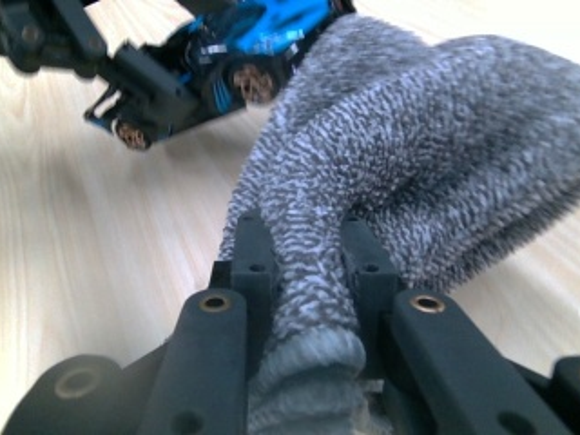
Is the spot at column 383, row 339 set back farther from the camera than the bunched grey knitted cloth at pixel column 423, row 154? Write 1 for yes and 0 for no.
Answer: 0
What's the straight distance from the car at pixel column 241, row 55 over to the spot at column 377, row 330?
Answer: around 4.6 inches
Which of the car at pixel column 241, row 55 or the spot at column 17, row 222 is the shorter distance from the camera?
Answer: the car at pixel column 241, row 55
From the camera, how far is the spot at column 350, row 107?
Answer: around 4.1 inches
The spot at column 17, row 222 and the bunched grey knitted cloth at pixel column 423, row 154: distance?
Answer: around 10.0 inches
